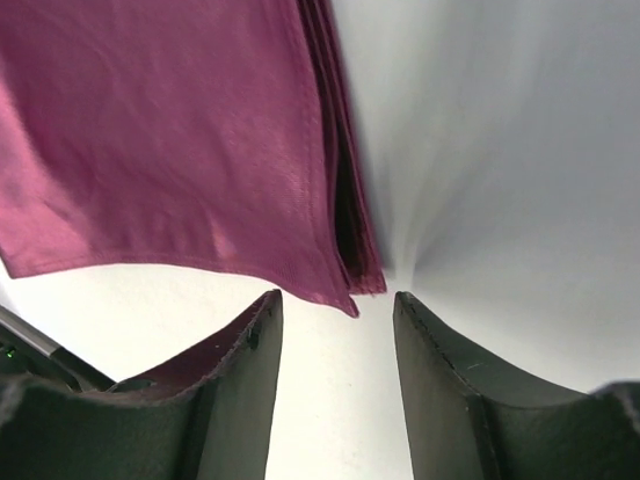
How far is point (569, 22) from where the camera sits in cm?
9.5

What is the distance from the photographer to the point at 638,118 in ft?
0.318

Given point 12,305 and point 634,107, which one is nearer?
point 634,107

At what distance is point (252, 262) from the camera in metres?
0.201

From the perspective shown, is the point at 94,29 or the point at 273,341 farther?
the point at 94,29

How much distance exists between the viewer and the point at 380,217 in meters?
0.153

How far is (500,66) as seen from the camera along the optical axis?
0.353 feet

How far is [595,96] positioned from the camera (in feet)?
0.326

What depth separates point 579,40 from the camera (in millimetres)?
96

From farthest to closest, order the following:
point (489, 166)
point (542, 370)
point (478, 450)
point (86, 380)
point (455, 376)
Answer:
point (86, 380) → point (542, 370) → point (489, 166) → point (455, 376) → point (478, 450)

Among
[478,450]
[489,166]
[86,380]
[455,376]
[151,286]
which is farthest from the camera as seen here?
[86,380]

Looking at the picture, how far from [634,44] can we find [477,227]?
60mm

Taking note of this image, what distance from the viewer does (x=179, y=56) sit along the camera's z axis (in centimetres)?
16.2

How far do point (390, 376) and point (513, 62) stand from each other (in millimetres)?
136

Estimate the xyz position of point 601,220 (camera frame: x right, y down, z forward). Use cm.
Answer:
(7.2, -0.5, 11.2)

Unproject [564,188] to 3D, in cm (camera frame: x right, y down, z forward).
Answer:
(6.3, -1.3, 11.4)

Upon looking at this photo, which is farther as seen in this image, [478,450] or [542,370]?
[542,370]

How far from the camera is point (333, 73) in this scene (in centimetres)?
13.3

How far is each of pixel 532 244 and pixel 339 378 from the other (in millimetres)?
124

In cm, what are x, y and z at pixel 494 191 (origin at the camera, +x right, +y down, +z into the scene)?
(4.9, -1.3, 12.5)

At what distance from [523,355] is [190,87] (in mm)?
150

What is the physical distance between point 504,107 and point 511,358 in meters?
0.087
